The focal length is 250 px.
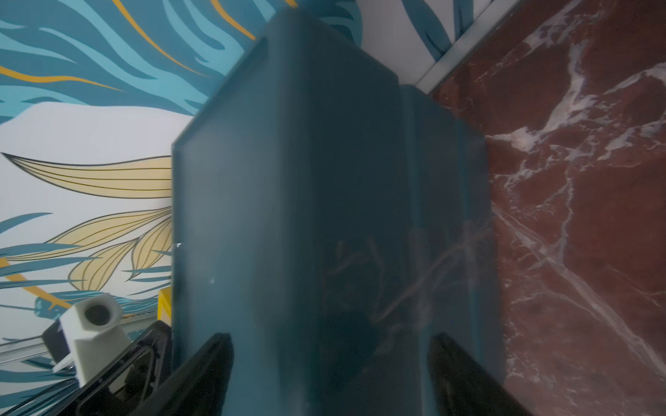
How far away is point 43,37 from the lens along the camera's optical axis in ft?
0.522

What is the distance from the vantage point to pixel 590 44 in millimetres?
191

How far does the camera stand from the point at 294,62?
90 mm

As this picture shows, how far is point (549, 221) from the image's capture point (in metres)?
0.208

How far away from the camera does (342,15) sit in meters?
0.215

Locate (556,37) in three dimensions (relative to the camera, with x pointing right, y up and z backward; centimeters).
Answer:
(18.4, 13.2, -20.6)

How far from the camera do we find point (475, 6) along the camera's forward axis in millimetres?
254

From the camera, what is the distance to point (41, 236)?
0.301 meters

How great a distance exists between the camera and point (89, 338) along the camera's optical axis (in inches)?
8.09

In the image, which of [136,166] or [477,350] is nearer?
[477,350]

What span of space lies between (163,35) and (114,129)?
0.338ft

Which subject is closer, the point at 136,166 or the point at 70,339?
the point at 70,339

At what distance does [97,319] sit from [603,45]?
463mm

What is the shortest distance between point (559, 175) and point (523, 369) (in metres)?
0.157

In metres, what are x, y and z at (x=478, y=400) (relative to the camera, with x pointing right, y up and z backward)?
(0.039, -0.048, -0.068)

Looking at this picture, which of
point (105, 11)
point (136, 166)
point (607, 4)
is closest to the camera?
point (105, 11)

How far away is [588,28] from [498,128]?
0.084 metres

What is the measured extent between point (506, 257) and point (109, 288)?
65.6 cm

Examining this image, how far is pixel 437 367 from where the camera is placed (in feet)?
0.302

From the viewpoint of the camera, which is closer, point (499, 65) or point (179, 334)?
point (179, 334)

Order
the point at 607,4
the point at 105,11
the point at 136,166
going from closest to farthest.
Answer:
1. the point at 105,11
2. the point at 607,4
3. the point at 136,166

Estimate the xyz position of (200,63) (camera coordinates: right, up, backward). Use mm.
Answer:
(-114, 116, -207)

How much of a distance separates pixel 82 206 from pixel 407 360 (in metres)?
0.381
